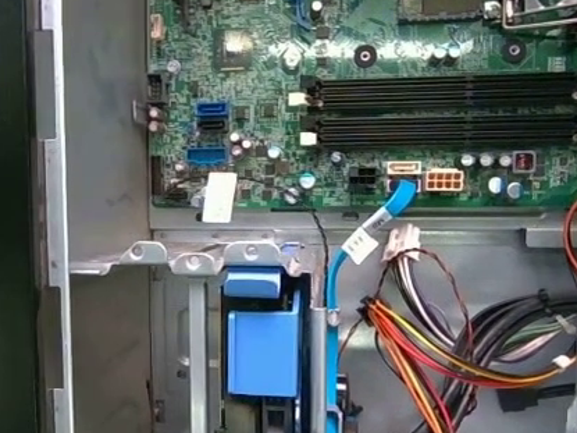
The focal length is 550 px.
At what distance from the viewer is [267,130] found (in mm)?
308

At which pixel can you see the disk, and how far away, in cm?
(262,343), 16.8 cm

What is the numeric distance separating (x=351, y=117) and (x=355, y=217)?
5.5 centimetres

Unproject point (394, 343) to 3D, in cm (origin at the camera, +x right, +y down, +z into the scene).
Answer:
(4.9, 5.9, 25.8)

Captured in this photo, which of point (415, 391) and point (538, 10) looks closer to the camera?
point (415, 391)

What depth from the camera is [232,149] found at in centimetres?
30.0

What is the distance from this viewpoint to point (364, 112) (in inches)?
11.88

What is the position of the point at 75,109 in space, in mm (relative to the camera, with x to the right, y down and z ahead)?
(-89, -45, 225)

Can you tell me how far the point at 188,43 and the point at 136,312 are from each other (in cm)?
15.3

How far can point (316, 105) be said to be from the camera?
29.9 centimetres

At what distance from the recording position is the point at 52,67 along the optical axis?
16.1 centimetres

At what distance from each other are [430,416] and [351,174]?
0.125 m

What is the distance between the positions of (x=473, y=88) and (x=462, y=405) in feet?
0.521

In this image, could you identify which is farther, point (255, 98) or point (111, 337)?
point (255, 98)

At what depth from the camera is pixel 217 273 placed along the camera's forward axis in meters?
0.169

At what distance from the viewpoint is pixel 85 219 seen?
0.234m

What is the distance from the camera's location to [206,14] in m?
0.309

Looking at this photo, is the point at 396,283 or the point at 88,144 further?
the point at 396,283
